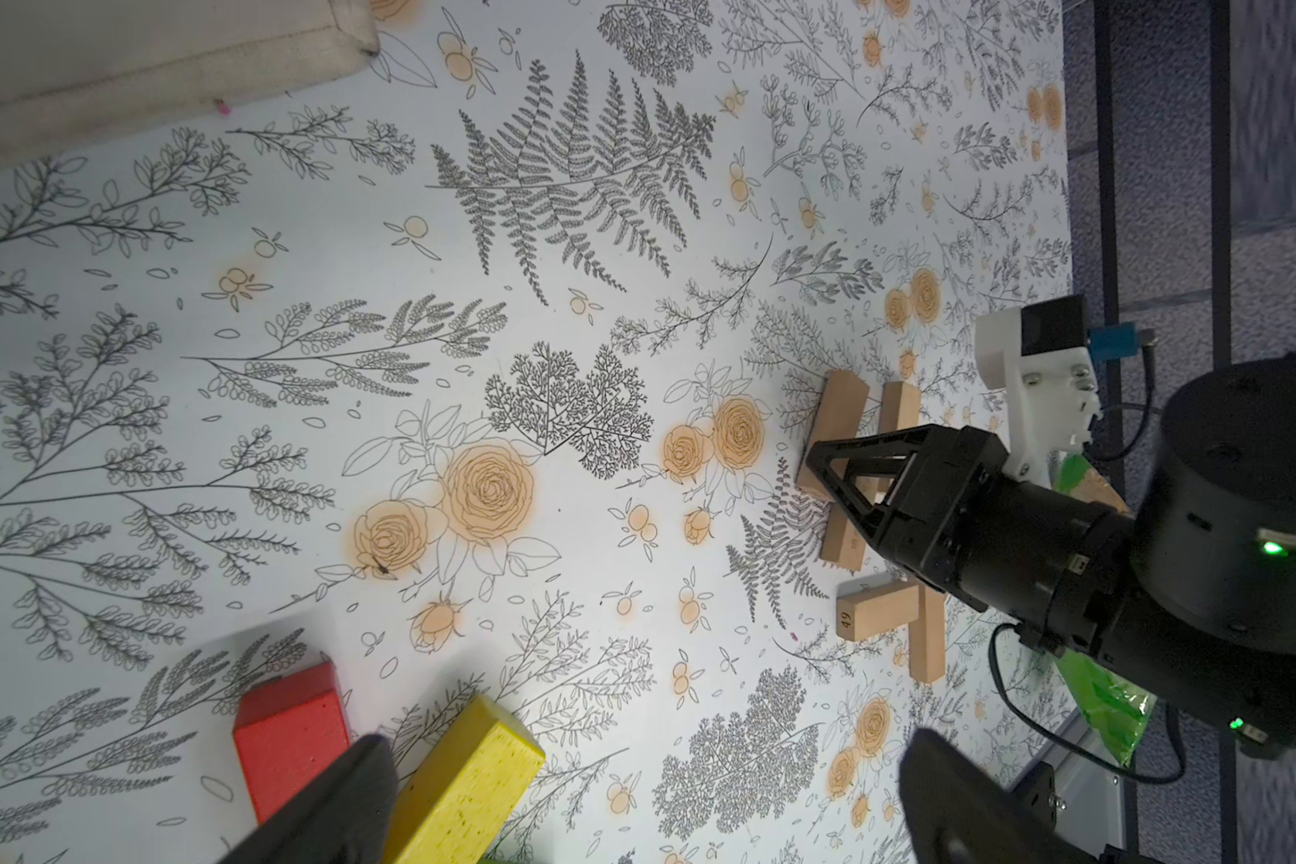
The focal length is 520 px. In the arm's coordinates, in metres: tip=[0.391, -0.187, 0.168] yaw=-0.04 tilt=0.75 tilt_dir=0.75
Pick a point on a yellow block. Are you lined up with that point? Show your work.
Yellow block: pixel (464, 804)
Where the gripper would land if lowered straight down: (445, 600)
Gap right in the picture ~ 0.002 m
Gap up in the picture ~ -0.067 m
Picture right, in the arm's axes = (cos(yaw), sin(yaw)) = (cos(-0.04), sin(-0.04)) = (0.999, -0.040)
Picture up, in the arm's axes = (-sin(yaw), cos(yaw)) = (0.040, 0.999)
Move = gap right * picture right + gap up * picture up = 0.002 * (0.999, -0.040) + (-0.067) * (0.040, 0.999) = (-0.001, -0.067) m
Goal = tip + move = (0.391, -0.187) + (-0.001, -0.067) = (0.390, -0.254) m
Distance to move = sqrt((-0.001)**2 + (-0.067)**2) = 0.067 m
Lined up (within 0.02 m)? 0.067 >= 0.02, so no
